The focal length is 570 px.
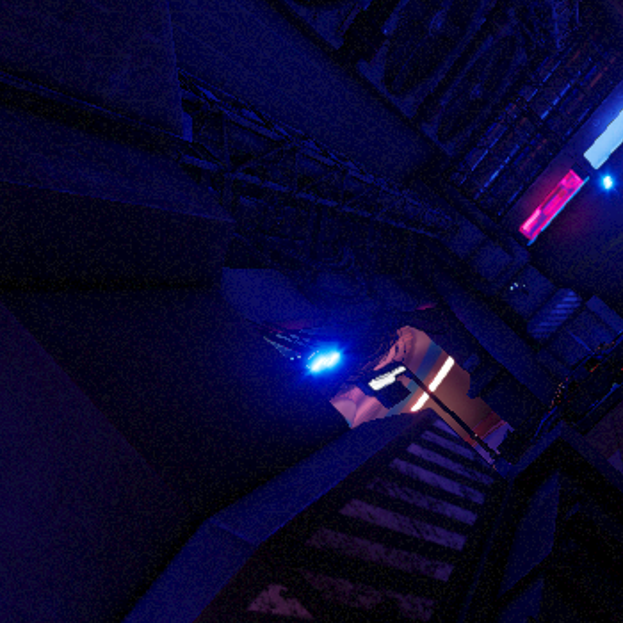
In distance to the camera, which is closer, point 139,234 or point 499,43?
point 139,234

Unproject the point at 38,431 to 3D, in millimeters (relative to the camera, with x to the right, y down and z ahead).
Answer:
(-1573, 726, 3587)

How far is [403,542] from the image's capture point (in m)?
3.11

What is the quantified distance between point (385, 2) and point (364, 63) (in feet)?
4.80

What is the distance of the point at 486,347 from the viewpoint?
27.4 meters

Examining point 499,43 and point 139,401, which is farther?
point 499,43

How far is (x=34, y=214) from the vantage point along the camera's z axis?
3.93 metres

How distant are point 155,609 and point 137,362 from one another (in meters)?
1.55

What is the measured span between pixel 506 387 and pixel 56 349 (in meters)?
28.3

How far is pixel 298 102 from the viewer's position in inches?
661

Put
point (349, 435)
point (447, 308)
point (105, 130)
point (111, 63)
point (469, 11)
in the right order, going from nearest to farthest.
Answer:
point (349, 435), point (111, 63), point (105, 130), point (469, 11), point (447, 308)

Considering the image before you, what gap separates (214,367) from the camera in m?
4.42

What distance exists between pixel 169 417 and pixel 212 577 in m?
1.21

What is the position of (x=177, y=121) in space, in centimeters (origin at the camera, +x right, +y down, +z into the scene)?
(-127, -185, 607)

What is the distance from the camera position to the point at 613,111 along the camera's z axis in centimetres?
2649

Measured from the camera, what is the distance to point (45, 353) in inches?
139

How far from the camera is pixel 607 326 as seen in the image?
24618 millimetres

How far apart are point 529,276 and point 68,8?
2551cm

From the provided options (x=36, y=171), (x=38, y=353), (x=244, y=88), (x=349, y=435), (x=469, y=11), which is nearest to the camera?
(x=38, y=353)

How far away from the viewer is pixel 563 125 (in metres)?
27.7

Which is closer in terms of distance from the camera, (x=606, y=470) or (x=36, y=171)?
(x=36, y=171)

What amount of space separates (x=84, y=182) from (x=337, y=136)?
52.9 feet

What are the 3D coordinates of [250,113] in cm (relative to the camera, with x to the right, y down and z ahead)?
(-107, -374, 1149)
